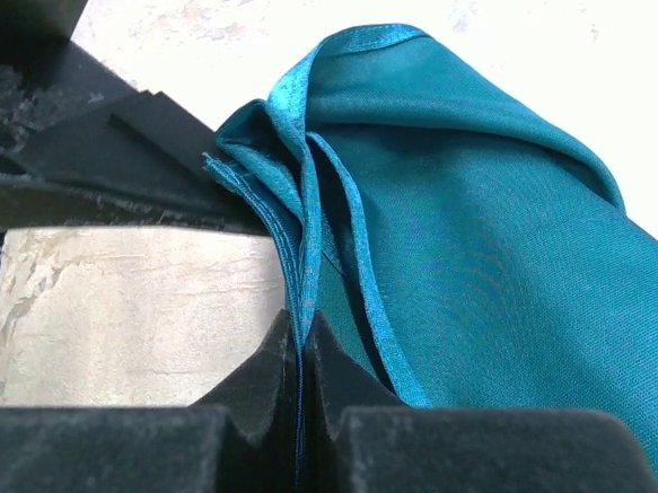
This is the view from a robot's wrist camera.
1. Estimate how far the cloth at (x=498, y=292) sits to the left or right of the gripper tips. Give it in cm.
It's 5.7 centimetres right.
